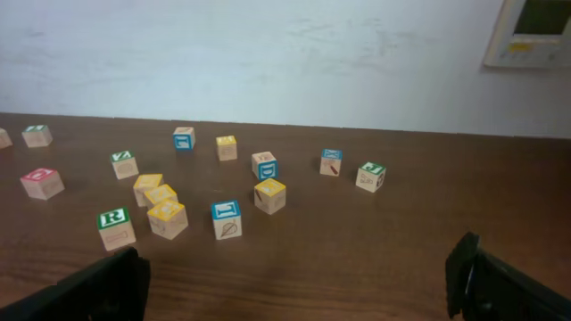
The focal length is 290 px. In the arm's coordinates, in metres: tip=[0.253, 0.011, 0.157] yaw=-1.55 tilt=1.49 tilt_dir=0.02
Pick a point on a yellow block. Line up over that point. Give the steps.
Yellow block: pixel (270, 186)
Spot straight below the gripper: below the image
Gap right in the image ~ -0.016 m
Gap up in the image ~ 0.243 m
Image right, in the arm's axes = (cos(yaw), sin(yaw)) = (cos(-1.55), sin(-1.55)) = (0.021, -1.000)
Image up, in the arm's axes = (-sin(yaw), cos(yaw)) = (1.000, 0.021)
Move = gap right * image right + gap up * image up = -0.016 * (0.021, -1.000) + 0.243 * (1.000, 0.021) = (0.243, 0.021) m
Target = tip + move = (0.253, 0.011) + (0.243, 0.021) = (0.496, 0.032) m
Distance to move = sqrt(0.243**2 + 0.021**2) = 0.244 m
Lined up already (within 0.02 m)? 0.244 >= 0.02, so no
